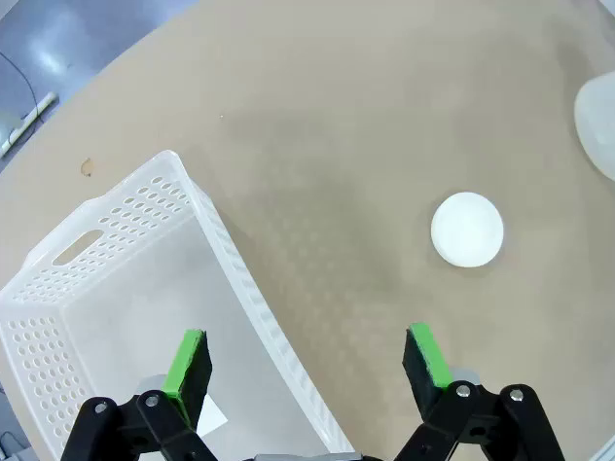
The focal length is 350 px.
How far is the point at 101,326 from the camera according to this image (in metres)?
0.263

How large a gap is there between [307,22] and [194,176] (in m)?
0.175

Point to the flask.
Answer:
[602,125]

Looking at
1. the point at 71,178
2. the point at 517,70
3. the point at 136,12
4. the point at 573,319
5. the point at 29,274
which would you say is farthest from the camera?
the point at 136,12

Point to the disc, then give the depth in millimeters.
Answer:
(466,229), 238 millimeters

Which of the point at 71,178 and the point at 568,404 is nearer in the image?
the point at 568,404

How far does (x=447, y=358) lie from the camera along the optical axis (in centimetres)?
23.3

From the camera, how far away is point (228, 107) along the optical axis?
0.280 m

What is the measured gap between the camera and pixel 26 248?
0.285 metres

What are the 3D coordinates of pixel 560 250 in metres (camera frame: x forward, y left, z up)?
(0.234, -0.205, -0.015)

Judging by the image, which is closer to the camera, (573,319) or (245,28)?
(573,319)

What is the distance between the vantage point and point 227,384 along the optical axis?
0.805ft

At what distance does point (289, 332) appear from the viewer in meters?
0.247

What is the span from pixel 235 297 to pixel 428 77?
23.8 centimetres

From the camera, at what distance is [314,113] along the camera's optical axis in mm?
271

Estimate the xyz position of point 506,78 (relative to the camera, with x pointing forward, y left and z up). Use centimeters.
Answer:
(26.0, -17.9, 13.8)

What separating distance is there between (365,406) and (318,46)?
0.297 m

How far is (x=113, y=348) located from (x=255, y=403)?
13.3 cm

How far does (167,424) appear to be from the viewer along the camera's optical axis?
74 mm
